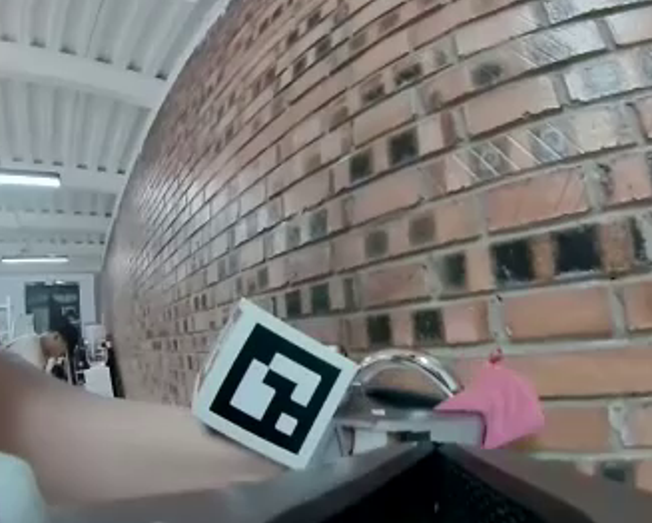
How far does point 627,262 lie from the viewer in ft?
0.596

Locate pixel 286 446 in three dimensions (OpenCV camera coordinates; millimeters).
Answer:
(-25, 92, 143)

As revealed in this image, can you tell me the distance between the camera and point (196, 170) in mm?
1049

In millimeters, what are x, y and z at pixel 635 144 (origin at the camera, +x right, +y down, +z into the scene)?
(275, -127, 179)

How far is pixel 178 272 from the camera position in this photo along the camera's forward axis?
1.146 m

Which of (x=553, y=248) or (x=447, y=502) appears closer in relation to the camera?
(x=447, y=502)

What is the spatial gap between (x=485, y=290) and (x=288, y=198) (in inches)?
16.34

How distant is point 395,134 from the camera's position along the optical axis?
0.406m

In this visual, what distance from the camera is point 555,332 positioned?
0.752 ft

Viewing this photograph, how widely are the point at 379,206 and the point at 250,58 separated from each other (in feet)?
2.389

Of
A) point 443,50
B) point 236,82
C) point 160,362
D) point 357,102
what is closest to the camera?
point 443,50

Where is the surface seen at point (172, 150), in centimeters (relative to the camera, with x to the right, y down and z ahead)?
(-70.8, -49.4, 138.3)

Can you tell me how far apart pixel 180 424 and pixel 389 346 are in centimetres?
28.9

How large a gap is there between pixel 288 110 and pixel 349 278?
398mm

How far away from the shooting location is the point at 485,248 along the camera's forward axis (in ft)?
0.970

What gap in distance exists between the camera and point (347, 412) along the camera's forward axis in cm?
16.5

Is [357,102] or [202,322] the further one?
[202,322]

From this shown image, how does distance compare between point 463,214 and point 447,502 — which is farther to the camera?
point 463,214

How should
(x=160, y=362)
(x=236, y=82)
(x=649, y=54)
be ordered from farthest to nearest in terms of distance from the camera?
(x=160, y=362), (x=236, y=82), (x=649, y=54)

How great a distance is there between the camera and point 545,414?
22.6cm

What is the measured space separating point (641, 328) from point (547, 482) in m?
0.245

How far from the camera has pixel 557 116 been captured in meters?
0.241

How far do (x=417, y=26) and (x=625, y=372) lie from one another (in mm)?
537
